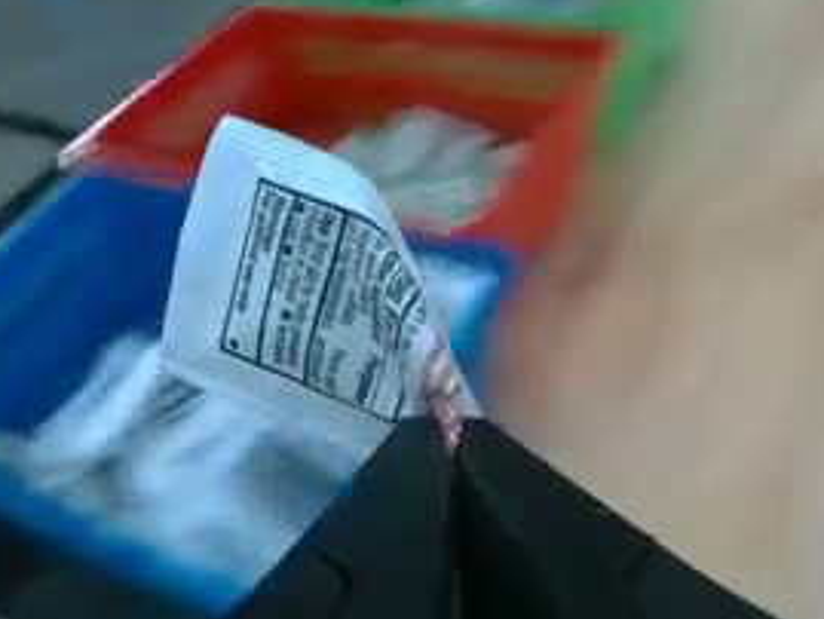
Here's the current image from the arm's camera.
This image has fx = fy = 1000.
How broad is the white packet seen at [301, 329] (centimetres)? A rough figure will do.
4cm
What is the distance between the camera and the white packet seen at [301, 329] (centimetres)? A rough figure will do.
12cm
